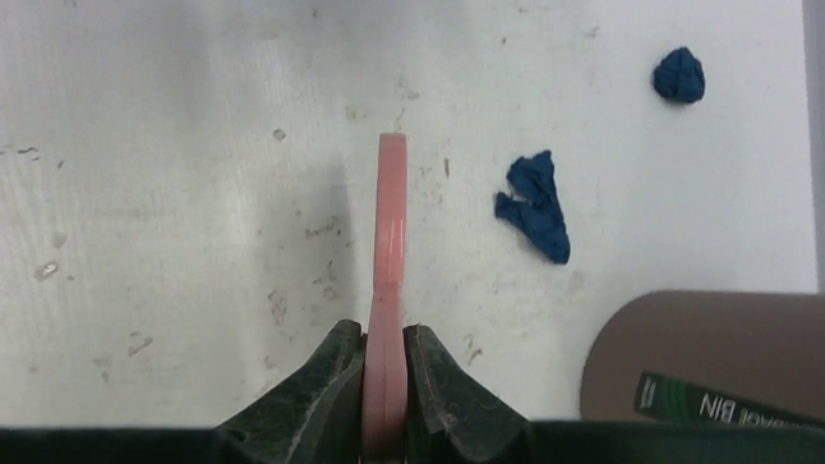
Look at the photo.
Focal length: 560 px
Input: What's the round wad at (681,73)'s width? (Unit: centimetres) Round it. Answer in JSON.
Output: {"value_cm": 4}
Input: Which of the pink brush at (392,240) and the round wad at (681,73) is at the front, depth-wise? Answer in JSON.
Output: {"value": "pink brush"}
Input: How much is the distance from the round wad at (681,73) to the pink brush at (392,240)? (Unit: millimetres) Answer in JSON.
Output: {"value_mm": 354}
